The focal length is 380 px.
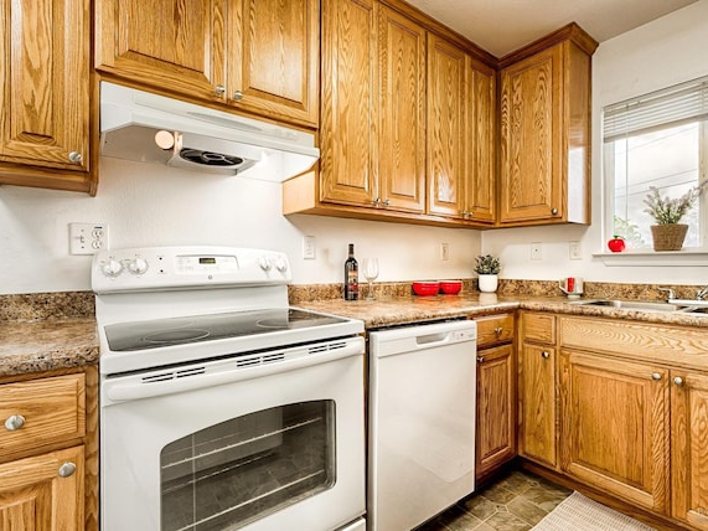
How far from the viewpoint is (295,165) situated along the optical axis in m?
1.55

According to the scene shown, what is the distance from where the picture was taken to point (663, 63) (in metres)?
2.12

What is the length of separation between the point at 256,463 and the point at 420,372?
70cm

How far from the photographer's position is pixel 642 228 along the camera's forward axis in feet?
7.24

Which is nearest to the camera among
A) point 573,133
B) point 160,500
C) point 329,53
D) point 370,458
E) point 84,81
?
point 160,500

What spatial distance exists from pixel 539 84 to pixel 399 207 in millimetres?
1203

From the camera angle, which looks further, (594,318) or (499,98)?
(499,98)

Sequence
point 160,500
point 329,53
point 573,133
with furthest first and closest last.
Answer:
point 573,133, point 329,53, point 160,500

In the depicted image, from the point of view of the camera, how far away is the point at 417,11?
202 centimetres

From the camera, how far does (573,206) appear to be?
7.21 ft

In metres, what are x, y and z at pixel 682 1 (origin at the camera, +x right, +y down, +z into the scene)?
(1.69, -1.35, 1.98)

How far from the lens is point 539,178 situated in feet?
7.41

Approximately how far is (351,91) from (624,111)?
170 centimetres

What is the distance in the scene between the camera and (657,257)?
2088 millimetres

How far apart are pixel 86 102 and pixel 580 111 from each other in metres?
2.48

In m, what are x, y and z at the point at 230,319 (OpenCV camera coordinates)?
(-0.47, 0.20, 1.40)

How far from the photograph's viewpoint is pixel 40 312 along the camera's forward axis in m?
1.28

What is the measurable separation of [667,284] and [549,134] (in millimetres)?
1028

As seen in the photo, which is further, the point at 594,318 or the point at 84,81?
the point at 594,318

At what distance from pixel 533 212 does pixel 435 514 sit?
1700 mm

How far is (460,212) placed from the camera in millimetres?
2289

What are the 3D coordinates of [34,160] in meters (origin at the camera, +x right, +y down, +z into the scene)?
(-0.90, -0.30, 1.04)

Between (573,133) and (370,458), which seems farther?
(573,133)
